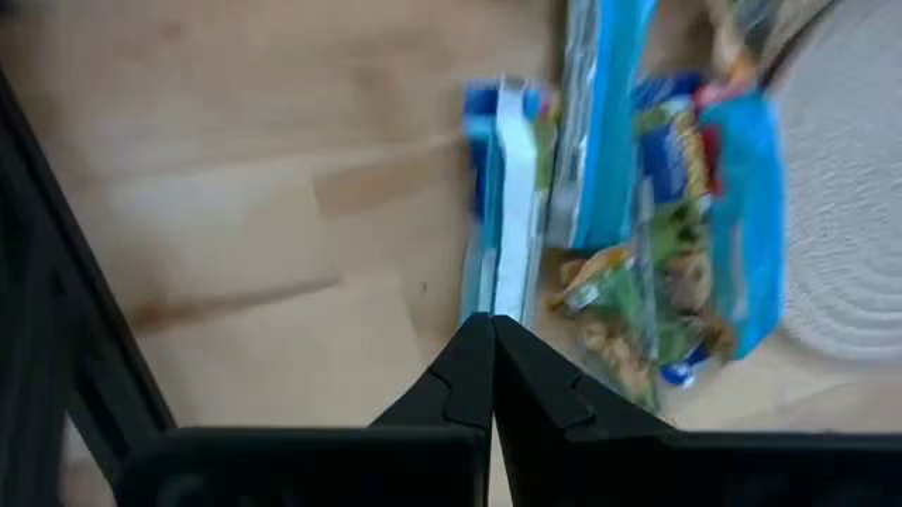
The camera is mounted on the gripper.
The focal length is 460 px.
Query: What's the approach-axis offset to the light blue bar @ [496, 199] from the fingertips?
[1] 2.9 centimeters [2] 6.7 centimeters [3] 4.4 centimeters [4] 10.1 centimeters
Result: 2
